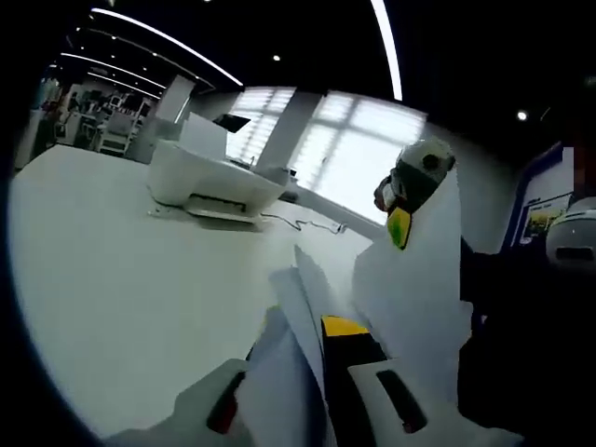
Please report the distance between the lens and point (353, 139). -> approx. 264.9 cm
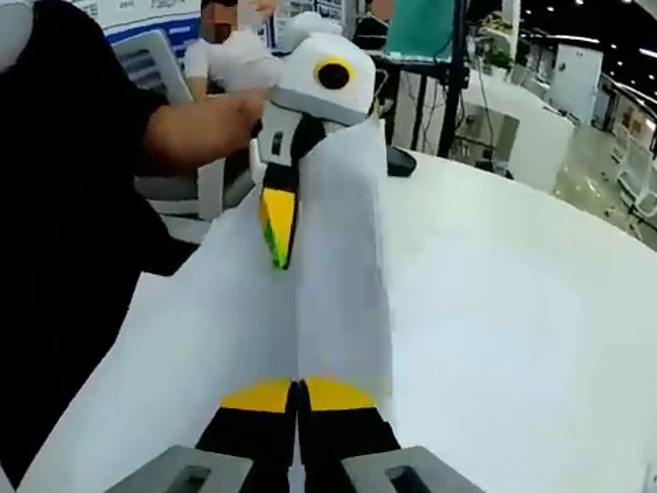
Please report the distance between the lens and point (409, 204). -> approx. 34.4 cm
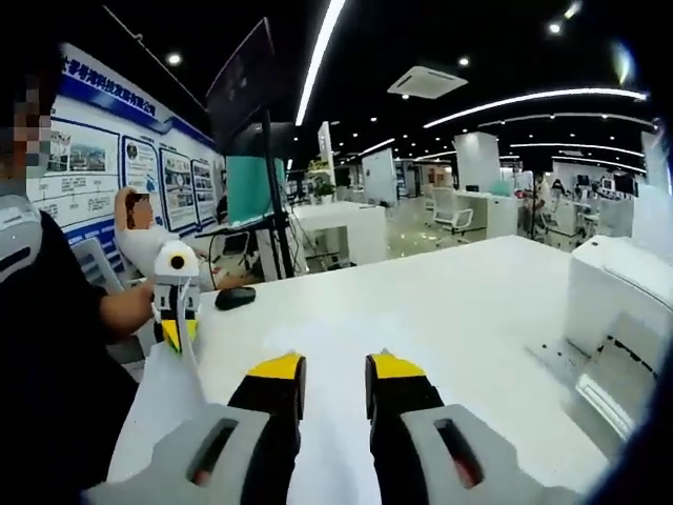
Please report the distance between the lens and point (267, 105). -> approx. 53.9 cm
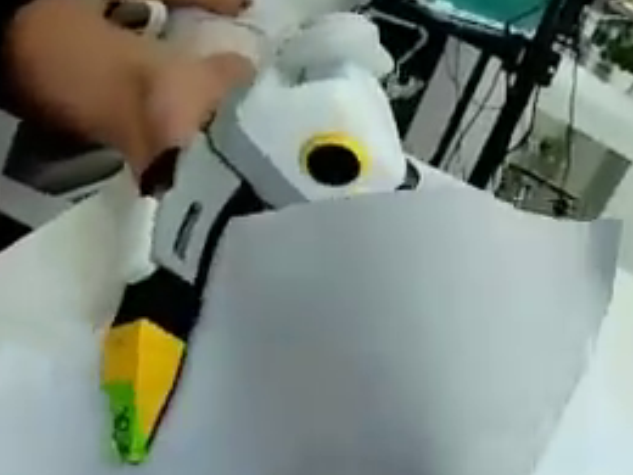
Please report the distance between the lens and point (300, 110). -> approx. 20.2 cm
